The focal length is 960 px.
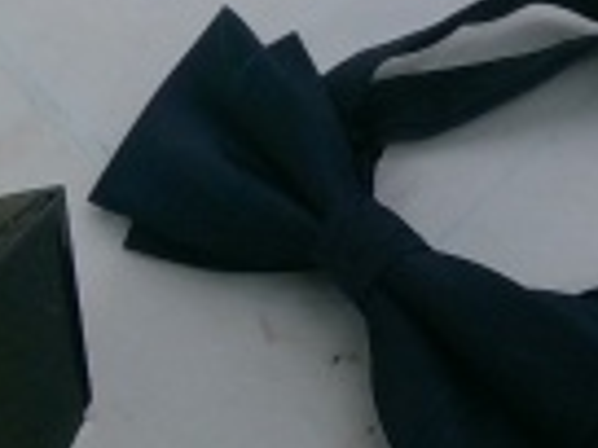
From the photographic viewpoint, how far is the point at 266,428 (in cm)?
18.3

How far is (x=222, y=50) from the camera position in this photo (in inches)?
7.79

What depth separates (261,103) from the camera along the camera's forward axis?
0.191 m

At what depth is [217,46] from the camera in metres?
0.198

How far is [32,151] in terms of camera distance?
211mm

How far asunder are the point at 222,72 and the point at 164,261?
1.57 inches

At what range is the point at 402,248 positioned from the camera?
170mm

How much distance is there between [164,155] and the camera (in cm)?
19.5

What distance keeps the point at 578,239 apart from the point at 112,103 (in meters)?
0.104

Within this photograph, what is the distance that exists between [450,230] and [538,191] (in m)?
0.020

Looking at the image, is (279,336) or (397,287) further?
(279,336)

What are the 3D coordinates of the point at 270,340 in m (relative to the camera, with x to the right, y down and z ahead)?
(-0.005, 0.022, 0.189)

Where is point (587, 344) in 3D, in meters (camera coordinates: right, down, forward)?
(0.046, 0.019, 0.149)

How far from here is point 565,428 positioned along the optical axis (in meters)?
0.151

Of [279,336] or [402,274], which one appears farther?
[279,336]

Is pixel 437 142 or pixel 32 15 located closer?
pixel 437 142

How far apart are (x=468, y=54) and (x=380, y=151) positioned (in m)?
0.031

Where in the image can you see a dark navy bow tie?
(389, 274)
